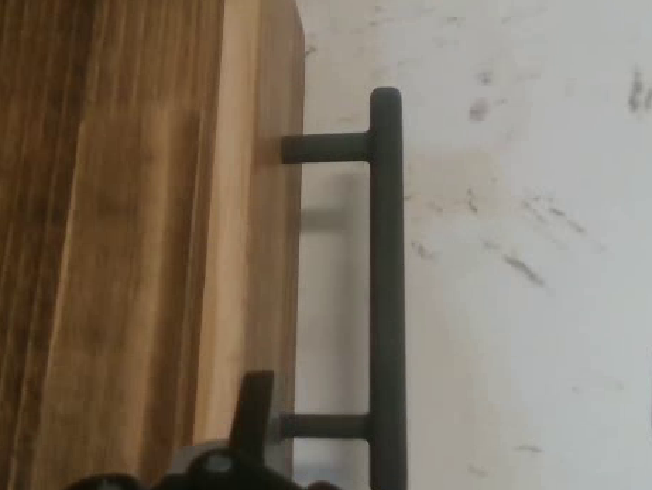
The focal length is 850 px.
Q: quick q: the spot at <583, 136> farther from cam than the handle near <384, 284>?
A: yes
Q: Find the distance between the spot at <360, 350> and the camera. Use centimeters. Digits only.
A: 42.2
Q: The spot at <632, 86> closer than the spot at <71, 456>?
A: no
